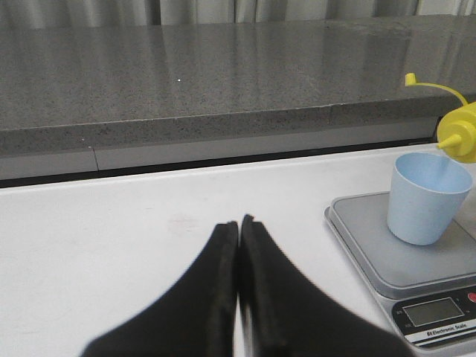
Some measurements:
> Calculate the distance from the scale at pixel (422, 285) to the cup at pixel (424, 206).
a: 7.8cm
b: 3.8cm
a
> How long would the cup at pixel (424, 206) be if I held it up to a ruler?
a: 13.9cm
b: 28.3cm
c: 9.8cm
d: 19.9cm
c
